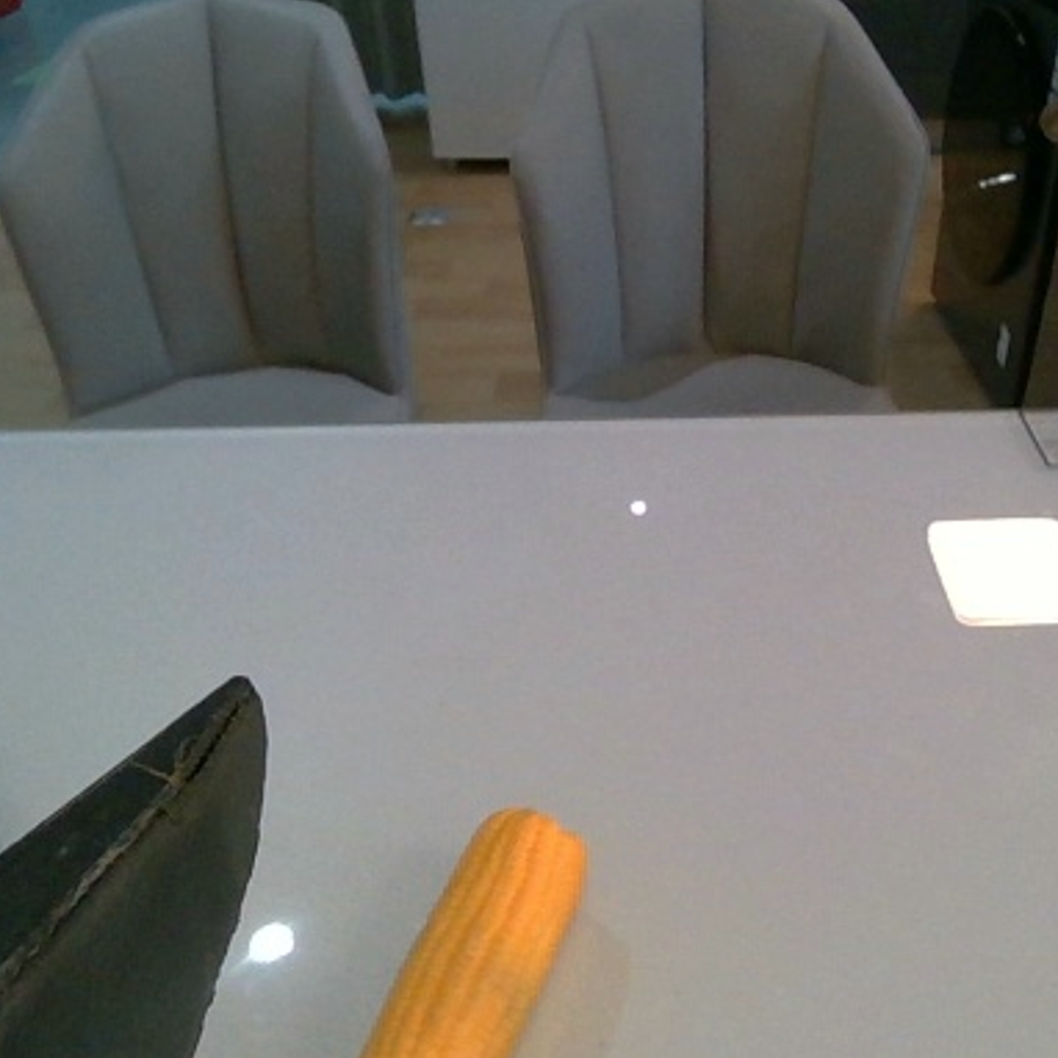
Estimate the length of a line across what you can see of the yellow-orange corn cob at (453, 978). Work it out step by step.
Actual size ~ 4.9 cm
Edges: (407, 956), (529, 1015)
Size in the image = sqrt((529 - 407)**2 + (1015 - 956)**2) = 136 px
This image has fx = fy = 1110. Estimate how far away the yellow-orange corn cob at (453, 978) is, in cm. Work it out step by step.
Distance = focal length * actual size / size in the image = 1110 * 4.9 / 136 = 40.0 cm
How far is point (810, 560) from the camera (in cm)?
68.8
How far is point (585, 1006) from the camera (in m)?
0.43
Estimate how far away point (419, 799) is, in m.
0.52
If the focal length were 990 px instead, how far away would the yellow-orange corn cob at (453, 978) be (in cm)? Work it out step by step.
Distance = focal length * actual size / size in the image = 990 * 4.9 / 136 = 35.7 cm
